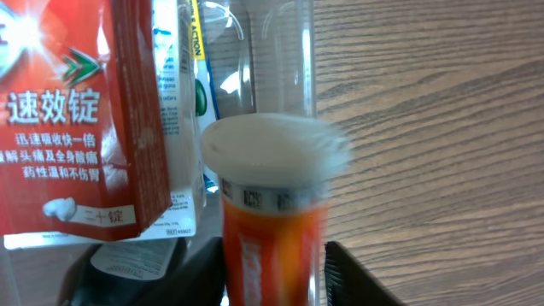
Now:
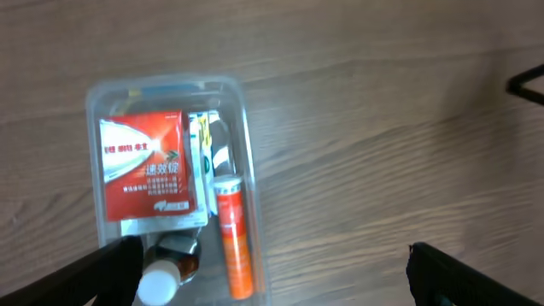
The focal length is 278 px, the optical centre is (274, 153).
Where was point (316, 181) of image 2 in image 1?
[389, 144]
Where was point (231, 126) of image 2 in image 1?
[252, 27]
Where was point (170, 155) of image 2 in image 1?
[73, 65]
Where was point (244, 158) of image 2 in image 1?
[271, 93]
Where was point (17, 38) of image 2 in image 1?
out of view
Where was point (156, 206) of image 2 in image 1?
[50, 209]
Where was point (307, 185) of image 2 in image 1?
[374, 150]
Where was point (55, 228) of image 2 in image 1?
out of view
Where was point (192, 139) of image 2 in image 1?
[160, 35]
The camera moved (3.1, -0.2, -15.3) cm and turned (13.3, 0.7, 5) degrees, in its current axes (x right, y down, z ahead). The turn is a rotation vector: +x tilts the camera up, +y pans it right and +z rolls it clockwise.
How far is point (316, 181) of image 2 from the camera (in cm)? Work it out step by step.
In image 1: (389, 144)
Lens distortion: small
Corrected for the turn = (389, 144) rotated by (-13.3, -0.7, -5) degrees = (388, 199)
Shift in x = 388 - 316 = 72 px
Pixels from centre = 388 - 274 = 114 px
Depth = (focal length * move right - pixels from centre * move ahead) / shift = (278 * 3.1 - 114 * (-15.3)) / 72 = (861.8 - (-1744.2)) / 72 = 2606 / 72 = 36.2 cm
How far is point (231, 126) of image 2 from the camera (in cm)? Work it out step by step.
In image 1: (252, 27)
Lens distortion: small
Corrected for the turn = (252, 27) rotated by (-13.3, -0.7, -5) degrees = (243, 101)
Shift in y = 101 - 126 = -25 px
Pixels from centre = 101 - 153 = -52 px
Depth = (focal length * move down - pixels from centre * move ahead) / shift = (278 * (-0.2) - (-52) * (-15.3)) / (-25) = (-55.6 - 795.6) / (-25) = -851.2 / (-25) = 34.0 cm
